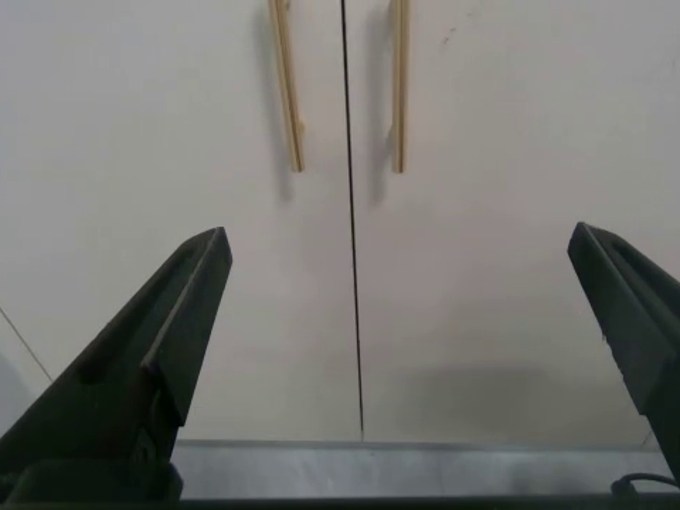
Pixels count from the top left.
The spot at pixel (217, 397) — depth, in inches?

23.8 in

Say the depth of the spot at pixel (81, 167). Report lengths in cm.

38.5 cm

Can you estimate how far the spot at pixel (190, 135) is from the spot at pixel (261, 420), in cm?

42.8 cm

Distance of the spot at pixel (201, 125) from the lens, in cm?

35.6 cm

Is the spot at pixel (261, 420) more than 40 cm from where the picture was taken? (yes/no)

Yes

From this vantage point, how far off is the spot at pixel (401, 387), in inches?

22.8 in

